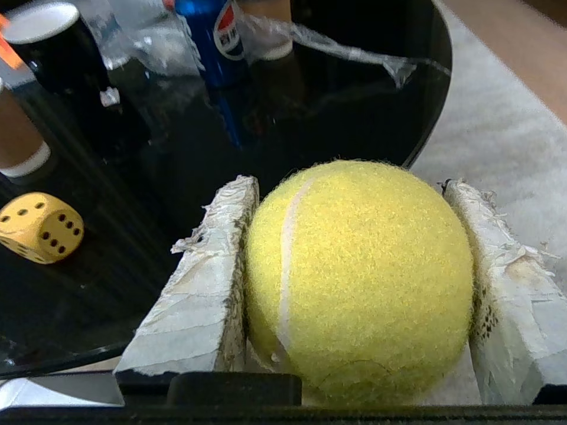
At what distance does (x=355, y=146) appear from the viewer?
0.409 meters

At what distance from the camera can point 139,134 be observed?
0.490 metres

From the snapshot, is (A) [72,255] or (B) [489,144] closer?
(A) [72,255]

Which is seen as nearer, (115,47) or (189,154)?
(189,154)

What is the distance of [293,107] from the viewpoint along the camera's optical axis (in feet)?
1.534

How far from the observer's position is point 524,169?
0.844 m

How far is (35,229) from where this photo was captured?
352mm

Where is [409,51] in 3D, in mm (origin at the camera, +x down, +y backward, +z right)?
(-215, -495, 168)

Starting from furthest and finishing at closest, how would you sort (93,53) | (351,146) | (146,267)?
(93,53) > (351,146) > (146,267)

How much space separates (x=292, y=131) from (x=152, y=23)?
0.961ft

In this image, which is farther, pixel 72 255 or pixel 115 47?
pixel 115 47

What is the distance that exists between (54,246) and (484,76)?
3.761ft

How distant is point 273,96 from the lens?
0.490 meters

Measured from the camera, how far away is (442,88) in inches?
17.33

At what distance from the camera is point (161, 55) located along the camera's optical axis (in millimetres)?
543

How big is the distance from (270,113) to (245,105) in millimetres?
40

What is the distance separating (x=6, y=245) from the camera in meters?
0.373

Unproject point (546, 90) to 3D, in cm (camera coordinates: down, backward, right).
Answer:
(-35.6, -103.7, 76.6)

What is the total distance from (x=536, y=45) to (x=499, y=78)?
0.879 feet

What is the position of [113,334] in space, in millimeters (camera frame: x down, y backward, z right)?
(100, -321, -137)

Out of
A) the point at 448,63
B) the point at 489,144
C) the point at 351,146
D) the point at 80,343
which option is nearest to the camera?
the point at 80,343

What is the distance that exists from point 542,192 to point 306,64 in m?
0.637

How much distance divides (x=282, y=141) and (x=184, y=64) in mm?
215
